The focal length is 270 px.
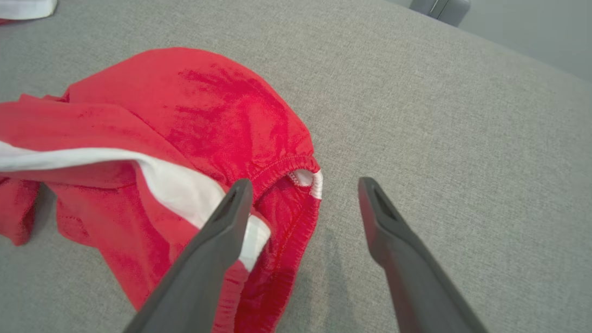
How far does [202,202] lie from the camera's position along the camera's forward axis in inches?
4.68

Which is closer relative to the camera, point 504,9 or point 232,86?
point 232,86

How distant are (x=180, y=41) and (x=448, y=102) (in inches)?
10.29

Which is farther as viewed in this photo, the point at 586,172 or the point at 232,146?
the point at 586,172

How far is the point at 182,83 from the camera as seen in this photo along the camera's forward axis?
18.2 centimetres

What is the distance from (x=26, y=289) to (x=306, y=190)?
221 millimetres

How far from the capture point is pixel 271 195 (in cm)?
19.8

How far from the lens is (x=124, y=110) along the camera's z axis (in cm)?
16.9

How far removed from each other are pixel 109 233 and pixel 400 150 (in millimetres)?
218

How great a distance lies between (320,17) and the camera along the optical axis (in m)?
0.28

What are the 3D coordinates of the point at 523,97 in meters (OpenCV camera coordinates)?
(0.227, -0.068, 0.258)

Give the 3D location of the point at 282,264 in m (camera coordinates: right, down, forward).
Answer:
(-0.009, 0.067, 0.182)

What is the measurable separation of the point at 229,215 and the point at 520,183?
0.823 feet

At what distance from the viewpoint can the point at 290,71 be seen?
0.807ft

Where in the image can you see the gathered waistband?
(281, 165)

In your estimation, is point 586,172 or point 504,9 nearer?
point 586,172

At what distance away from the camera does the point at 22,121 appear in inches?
6.24

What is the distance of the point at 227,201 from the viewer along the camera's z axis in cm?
9.3
